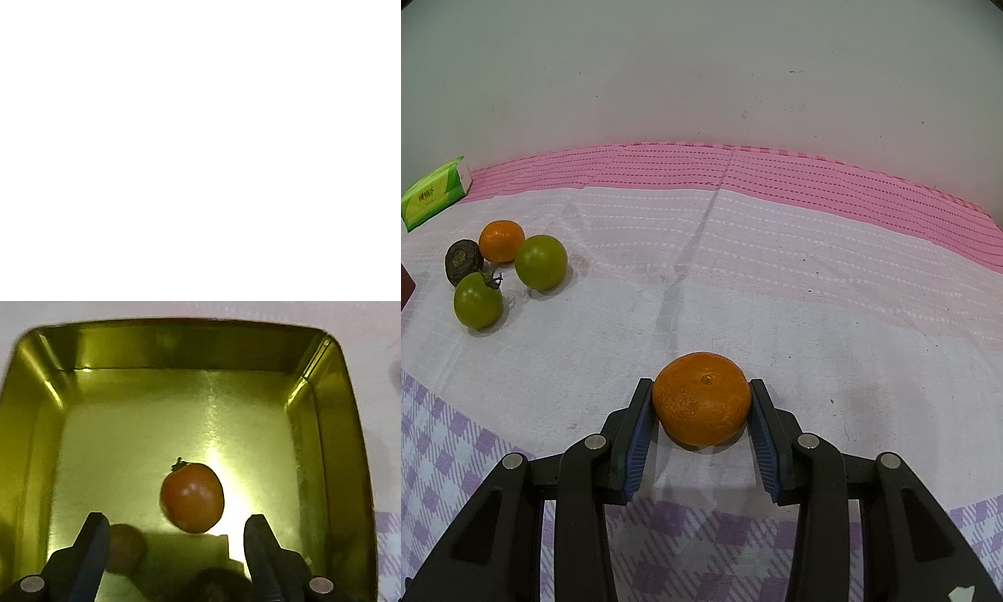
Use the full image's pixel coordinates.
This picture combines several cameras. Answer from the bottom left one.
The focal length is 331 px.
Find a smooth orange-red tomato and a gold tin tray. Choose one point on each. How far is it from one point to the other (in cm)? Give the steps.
Smooth orange-red tomato: at (192, 496), depth ≈ 14.7 cm
Gold tin tray: at (350, 457), depth ≈ 14.4 cm
Gap in the image plane ≈ 7.9 cm
Depth gap = 14.7 − 14.4 = 0.3 cm
Distance = √(gap in the image plane² + depth gap²) = √(7.9² + 0.3²) = 7.9 cm
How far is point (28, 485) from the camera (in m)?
0.173
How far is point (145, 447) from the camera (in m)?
0.183
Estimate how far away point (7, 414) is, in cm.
15.1
